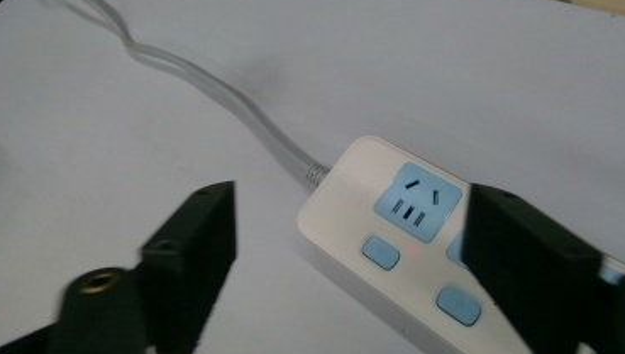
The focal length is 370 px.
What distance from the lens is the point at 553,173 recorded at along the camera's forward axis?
0.668 ft

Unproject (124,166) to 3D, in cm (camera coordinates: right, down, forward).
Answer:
(-14.8, -0.8, 29.0)

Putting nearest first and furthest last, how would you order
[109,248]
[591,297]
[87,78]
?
[591,297], [109,248], [87,78]

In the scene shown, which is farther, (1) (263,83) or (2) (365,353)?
(1) (263,83)

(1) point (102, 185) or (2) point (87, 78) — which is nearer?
(1) point (102, 185)

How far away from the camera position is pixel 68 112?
1.106 ft

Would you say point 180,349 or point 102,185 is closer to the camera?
point 180,349

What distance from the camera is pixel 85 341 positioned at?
5.2 cm

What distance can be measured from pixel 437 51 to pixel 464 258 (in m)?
0.20

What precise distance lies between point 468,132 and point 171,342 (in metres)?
0.21

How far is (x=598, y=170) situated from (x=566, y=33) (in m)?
0.10

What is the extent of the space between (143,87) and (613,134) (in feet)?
1.13

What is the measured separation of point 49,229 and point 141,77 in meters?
0.15

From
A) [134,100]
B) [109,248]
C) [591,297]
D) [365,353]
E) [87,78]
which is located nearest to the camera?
[591,297]

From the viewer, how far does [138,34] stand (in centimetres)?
36.1

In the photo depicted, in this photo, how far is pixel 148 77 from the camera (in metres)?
0.33

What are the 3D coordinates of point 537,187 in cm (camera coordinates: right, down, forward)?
(12.5, 0.6, 20.3)

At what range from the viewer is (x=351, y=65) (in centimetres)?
27.4

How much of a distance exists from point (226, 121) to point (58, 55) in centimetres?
23.8

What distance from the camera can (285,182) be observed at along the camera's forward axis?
245 mm

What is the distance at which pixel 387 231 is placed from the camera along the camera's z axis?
186 mm

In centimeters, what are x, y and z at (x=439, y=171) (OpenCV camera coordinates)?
(6.6, -0.3, 19.2)

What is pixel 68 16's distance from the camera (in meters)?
0.41
